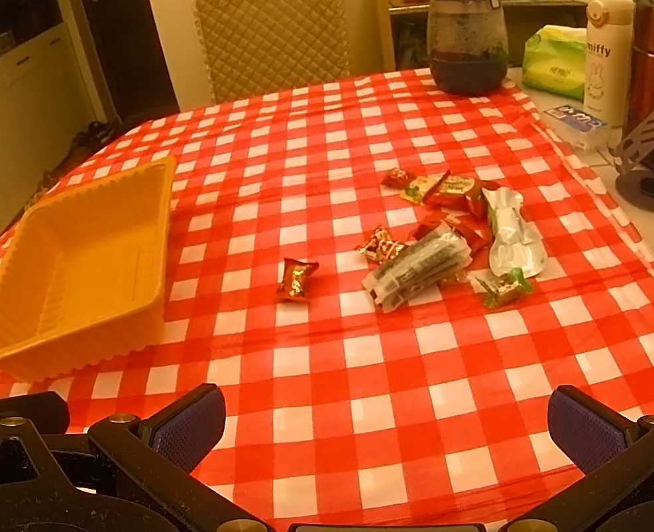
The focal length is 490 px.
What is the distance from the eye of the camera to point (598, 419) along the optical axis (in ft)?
0.318

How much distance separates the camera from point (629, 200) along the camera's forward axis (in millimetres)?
458

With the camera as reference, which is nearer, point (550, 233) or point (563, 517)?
point (563, 517)

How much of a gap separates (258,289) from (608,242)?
0.335 m

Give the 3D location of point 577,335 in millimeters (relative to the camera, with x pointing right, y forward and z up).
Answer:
(191, 343, -54)

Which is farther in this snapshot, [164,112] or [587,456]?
[164,112]

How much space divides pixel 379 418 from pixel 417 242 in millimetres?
163

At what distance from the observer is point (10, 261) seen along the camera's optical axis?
479mm

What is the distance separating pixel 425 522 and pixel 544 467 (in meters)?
0.082

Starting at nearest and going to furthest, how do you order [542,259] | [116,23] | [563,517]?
1. [563,517]
2. [542,259]
3. [116,23]

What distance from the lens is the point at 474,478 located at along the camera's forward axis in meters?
0.277

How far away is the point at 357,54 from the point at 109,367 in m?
1.439

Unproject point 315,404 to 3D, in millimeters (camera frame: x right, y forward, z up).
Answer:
(-9, 347, -99)

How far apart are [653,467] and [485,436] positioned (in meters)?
0.251

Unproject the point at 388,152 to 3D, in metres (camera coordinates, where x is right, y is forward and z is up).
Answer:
(0.076, 0.612, 0.143)

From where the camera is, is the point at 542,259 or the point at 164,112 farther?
the point at 164,112

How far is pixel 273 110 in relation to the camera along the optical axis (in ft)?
2.682

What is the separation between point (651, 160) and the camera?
18.96 inches

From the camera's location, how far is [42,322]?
18.95 inches

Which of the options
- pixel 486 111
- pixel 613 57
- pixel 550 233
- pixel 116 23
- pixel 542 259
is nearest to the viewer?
pixel 542 259

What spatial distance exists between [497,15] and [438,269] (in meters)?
0.488

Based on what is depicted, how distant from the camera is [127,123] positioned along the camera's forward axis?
3305 mm

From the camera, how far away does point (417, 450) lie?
11.94 inches
